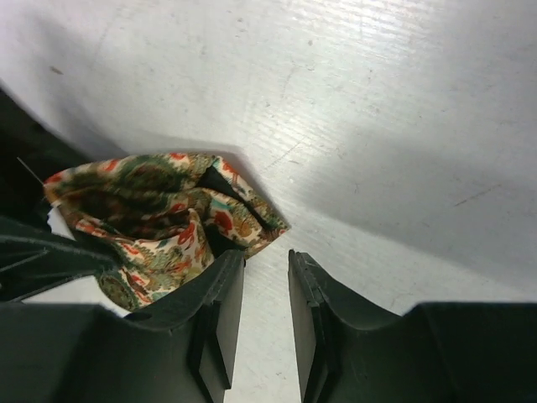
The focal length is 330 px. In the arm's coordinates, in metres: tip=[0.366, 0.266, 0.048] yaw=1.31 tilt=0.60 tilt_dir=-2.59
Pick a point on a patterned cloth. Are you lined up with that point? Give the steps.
Patterned cloth: pixel (170, 211)
Spot straight below the gripper: (293, 204)
Offset right in the image ~ -0.067 m
Offset up in the image ~ -0.011 m
Image right, in the arm's axes = (cos(yaw), sin(yaw)) = (cos(1.31), sin(1.31)) = (0.258, 0.966)
Image up, in the arm's axes = (-sin(yaw), cos(yaw)) = (-0.966, 0.258)
Move = offset right * image right + offset up * image up = -0.067 * (0.258, 0.966) + (-0.011) * (-0.966, 0.258) = (-0.007, -0.068) m
New position = tip + move = (0.366, 0.266) + (-0.007, -0.068) = (0.359, 0.198) m
Distance to move = sqrt((-0.007)**2 + (-0.068)**2) = 0.068 m
Lined up (within 0.02 m)? 0.068 >= 0.02, so no
